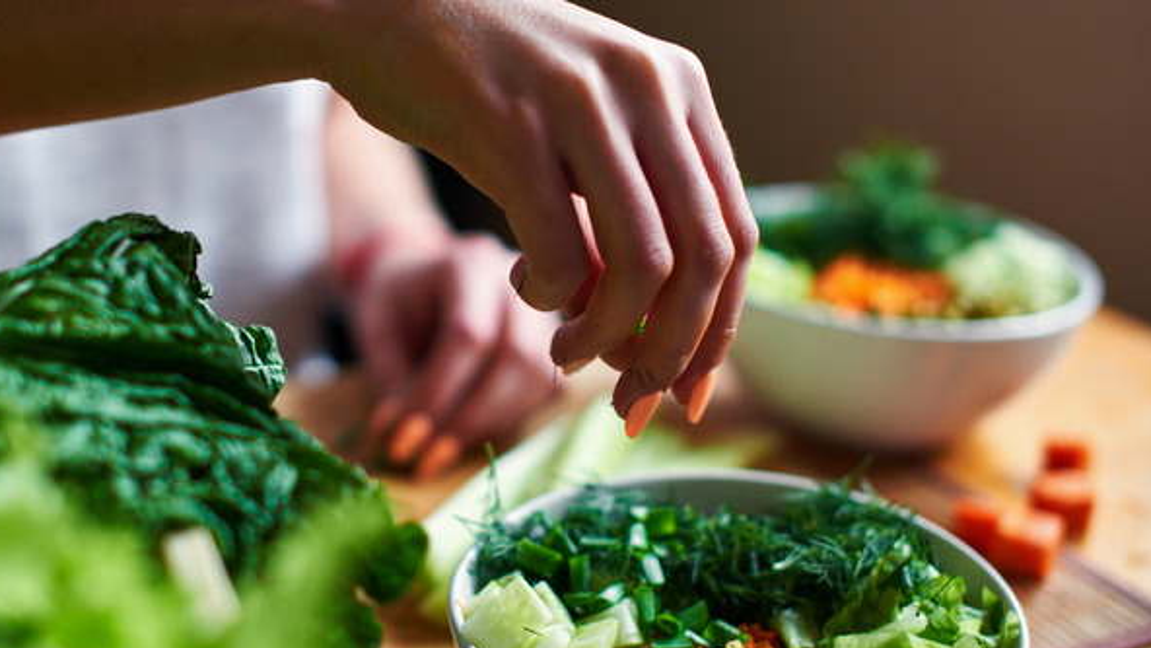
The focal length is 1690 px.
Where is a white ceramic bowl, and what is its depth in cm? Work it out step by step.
Pixel: (897, 359)
Endpoints: (730, 359), (1064, 347)
Apparent size = sqrt((1064 - 730)^2 + (359 - 347)^2) = 334 px
Real size: about 14.6 cm
Depth = focal length * real size / apparent size = 1690 * 14.6 / 334 = 73.9 cm
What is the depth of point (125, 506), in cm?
39.8
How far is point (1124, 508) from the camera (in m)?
0.734
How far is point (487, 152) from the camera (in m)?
0.453
